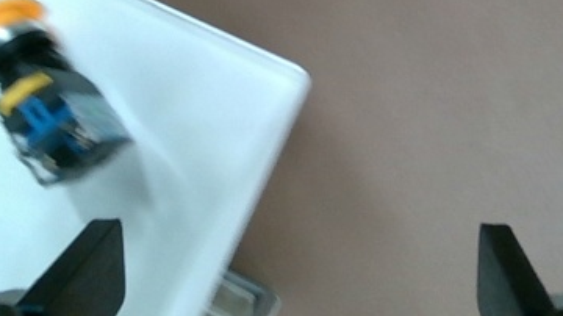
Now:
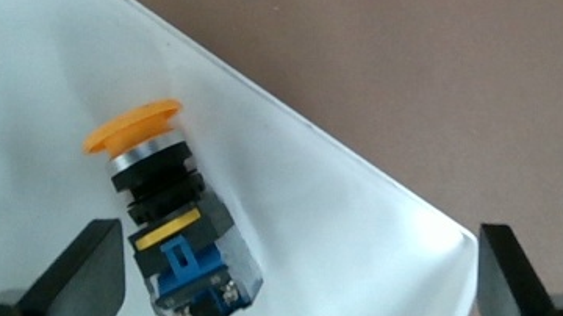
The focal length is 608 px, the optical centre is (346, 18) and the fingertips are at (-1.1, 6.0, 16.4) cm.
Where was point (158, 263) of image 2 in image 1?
[18, 121]
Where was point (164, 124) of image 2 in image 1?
[20, 17]
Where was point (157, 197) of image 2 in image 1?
[14, 71]
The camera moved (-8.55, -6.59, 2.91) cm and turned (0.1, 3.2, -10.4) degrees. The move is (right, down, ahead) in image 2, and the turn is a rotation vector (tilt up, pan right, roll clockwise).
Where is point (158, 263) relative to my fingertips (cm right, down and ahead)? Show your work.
In image 1: (18, 121)
Lens distortion: small
Corrected for the turn = (18, 121) rotated by (-0.1, -3.2, 10.4) degrees = (-41, 59)
Parallax in y = 59 - 263 = -204 px
Pixels from centre = 59 - 18 = 41 px
Depth = (focal length * move down - pixels from centre * move ahead) / parallax = (608 * (-6.59) - 41 * 2.91) / (-204) = (-4006.72 - 119.31) / (-204) = -4126.03 / (-204) = 20.2 cm
Right of the camera = (x - centre x) * depth / focal length = (158 - 346) * 20.2 / 608 = -6.2 cm
Down from the camera = (y - centre y) * depth / focal length = (263 - 18) * 20.2 / 608 = 8.1 cm
From the fingertips = (right, down, depth) - fingertips = (-6.2, 8.1, 20.2) - (-1.1, 6.0, 16.4) = (-5.1, 2.1, 3.8) cm
Between the fingers? no
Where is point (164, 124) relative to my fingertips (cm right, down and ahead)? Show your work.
In image 1: (20, 17)
Lens distortion: small
Corrected for the turn = (20, 17) rotated by (-0.1, -3.2, 10.4) degrees = (-19, -46)
Parallax in x = -19 - 164 = -183 px
Pixels from centre = -19 - 346 = -365 px
Depth = (focal length * move right - pixels from centre * move ahead) / parallax = (608 * (-8.55) - (-365) * 2.91) / (-183) = (-5198.4 - (-1062.15)) / (-183) = -4136.25 / (-183) = 22.6 cm
Right of the camera = (x - centre x) * depth / focal length = (164 - 346) * 22.6 / 608 = -6.8 cm
Down from the camera = (y - centre y) * depth / focal length = (124 - 18) * 22.6 / 608 = 3.9 cm
From the fingertips = (right, down, depth) - fingertips = (-6.8, 3.9, 22.6) - (-1.1, 6.0, 16.4) = (-5.7, -2.1, 6.2) cm
Between the fingers? no
